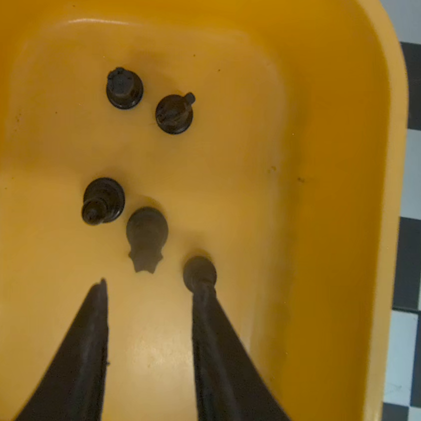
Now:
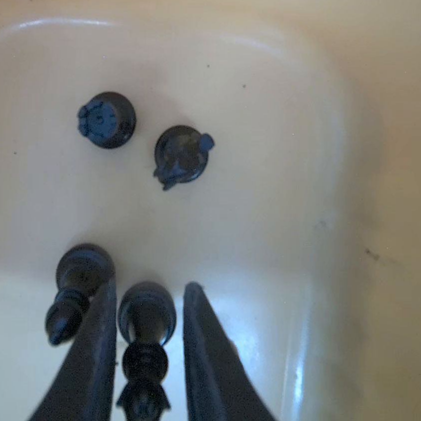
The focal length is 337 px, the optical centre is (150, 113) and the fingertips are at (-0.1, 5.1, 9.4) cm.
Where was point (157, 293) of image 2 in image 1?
[153, 212]
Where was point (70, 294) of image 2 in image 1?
[100, 198]
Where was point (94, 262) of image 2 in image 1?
[112, 187]
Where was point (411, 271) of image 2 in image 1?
[320, 182]
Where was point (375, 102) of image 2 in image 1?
[304, 82]
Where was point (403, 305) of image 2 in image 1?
[316, 207]
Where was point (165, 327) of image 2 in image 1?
[159, 231]
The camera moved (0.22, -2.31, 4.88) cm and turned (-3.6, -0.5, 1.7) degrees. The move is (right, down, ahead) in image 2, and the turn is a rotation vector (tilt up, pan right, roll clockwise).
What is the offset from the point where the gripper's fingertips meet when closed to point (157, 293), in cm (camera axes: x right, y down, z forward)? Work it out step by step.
In image 1: (153, 212)
Lens distortion: small
With the camera's turn undone = (153, 212) rotated by (3.6, 0.5, -1.7) degrees = (158, 189)
Shift in y = 189 − 293 = -104 px
Pixels from centre = 189 − 113 = 76 px
Depth = (focal length × move down − pixels from centre × move ahead) ÷ shift = (337 × (-2.31) − 76 × 4.88) ÷ (-104) = (-778.47 − 370.88) ÷ (-104) = -1149.35 ÷ (-104) = 11.1 cm
Right of the camera ≈ 0.2 cm
Down from the camera ≈ 5.6 cm
From the fingertips = (right, down, depth) − fingertips = (0.2, 5.6, 11.1) − (-0.1, 5.1, 9.4) = (0.3, 0.5, 1.7) cm
Would closing now pinch that exact spot? maybe
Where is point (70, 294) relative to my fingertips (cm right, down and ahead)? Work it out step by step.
In image 1: (100, 198)
Lens distortion: small
With the camera's turn undone = (100, 198) rotated by (3.6, 0.5, -1.7) degrees = (106, 177)
Shift in y = 177 − 294 = -117 px
Pixels from centre = 177 − 113 = 64 px
Depth = (focal length × move down − pixels from centre × move ahead) ÷ shift = (337 × (-2.31) − 64 × 4.88) ÷ (-117) = (-778.47 − 312.32) ÷ (-117) = -1090.79 ÷ (-117) = 9.3 cm
Right of the camera ≈ -2.2 cm
Down from the camera ≈ 4.7 cm
From the fingertips = (right, down, depth) − fingertips = (-2.2, 4.7, 9.3) − (-0.1, 5.1, 9.4) = (-2.1, -0.4, -0.1) cm
Would closing now pinch that exact spot? maybe
